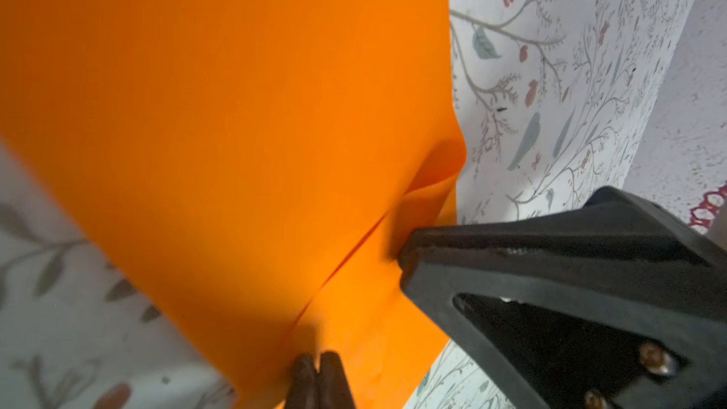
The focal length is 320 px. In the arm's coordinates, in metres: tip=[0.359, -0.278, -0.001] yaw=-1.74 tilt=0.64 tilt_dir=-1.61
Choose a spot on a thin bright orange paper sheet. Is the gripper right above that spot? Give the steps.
Thin bright orange paper sheet: pixel (201, 58)
Spot straight below the gripper: (308, 361)
Error right in the picture ≈ -0.022 m
Error up in the picture ≈ 0.081 m
Picture right, in the arm's axes = (cos(yaw), sin(yaw)) = (cos(-1.74), sin(-1.74)) = (-0.168, -0.986)
Picture up, in the arm's axes = (-sin(yaw), cos(yaw)) = (0.986, -0.168)
Move = error right × picture right + error up × picture up = -0.022 × (-0.168, -0.986) + 0.081 × (0.986, -0.168) = (0.084, 0.008) m
New position = tip + move = (0.359, -0.278) + (0.084, 0.008) = (0.443, -0.270) m
Length of the move = √(0.084² + 0.008²) = 0.084 m
Lined up (within 0.02 m)? 0.084 ≥ 0.02, so no
